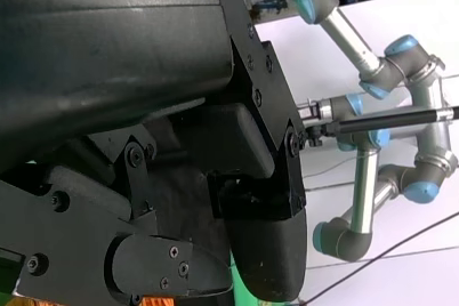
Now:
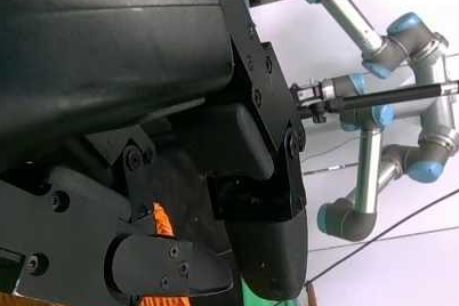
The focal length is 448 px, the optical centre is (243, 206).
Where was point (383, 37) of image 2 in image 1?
[380, 58]
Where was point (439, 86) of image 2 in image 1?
[434, 112]
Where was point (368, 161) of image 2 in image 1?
[364, 181]
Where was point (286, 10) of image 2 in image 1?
[285, 29]
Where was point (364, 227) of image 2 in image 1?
[360, 247]
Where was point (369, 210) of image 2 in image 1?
[364, 230]
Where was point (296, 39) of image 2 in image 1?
[294, 58]
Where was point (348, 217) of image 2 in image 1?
[344, 236]
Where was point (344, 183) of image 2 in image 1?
[340, 202]
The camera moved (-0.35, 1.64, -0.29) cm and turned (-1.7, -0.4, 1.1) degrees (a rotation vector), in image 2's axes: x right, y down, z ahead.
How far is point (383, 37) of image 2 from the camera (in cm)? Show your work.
Match in image 1: (380, 58)
Lens distortion: small
Without the rotation = (380, 58) rotated by (1.7, 0.4, -1.1) degrees = (382, 40)
Shift in y = 40 − 37 = 3 px, too small to triangulate
Estimated depth ≈ 164.5 cm
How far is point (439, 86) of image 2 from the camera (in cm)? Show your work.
Match in image 1: (434, 112)
Lens distortion: small
Without the rotation = (434, 112) rotated by (1.7, 0.4, -1.1) degrees = (437, 94)
Shift in y = 94 − 86 = 8 px, too small to triangulate
Estimated depth ≈ 81.4 cm
